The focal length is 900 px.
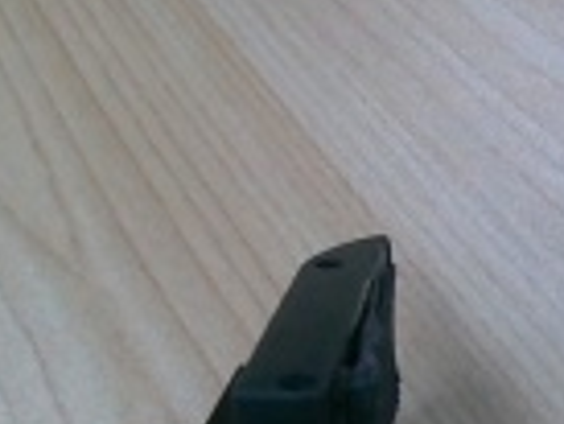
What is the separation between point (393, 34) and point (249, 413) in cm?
9.0

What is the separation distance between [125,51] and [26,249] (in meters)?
0.038

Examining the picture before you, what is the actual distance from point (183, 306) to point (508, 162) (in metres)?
0.049

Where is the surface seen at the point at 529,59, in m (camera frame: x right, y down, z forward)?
(0.038, -0.024, 0.135)

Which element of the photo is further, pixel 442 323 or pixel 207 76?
pixel 207 76

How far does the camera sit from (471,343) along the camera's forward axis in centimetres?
11.2

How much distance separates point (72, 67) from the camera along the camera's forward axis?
0.156 m

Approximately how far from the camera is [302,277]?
87 millimetres

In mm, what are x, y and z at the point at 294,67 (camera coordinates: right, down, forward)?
(3, -23, 145)

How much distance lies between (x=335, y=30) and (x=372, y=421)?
8.6cm

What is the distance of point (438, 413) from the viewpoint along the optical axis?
4.24 inches

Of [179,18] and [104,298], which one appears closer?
[104,298]

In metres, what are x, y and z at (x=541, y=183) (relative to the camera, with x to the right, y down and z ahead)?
(0.036, -0.004, 0.122)

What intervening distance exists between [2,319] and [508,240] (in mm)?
69

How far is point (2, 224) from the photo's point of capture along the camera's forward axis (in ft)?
0.464

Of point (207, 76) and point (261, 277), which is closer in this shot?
point (261, 277)

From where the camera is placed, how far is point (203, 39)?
0.153m

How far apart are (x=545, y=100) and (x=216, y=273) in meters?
0.054

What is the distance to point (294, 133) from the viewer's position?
0.452 feet

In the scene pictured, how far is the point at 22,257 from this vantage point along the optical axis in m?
0.137

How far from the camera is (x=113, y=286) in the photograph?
0.428ft
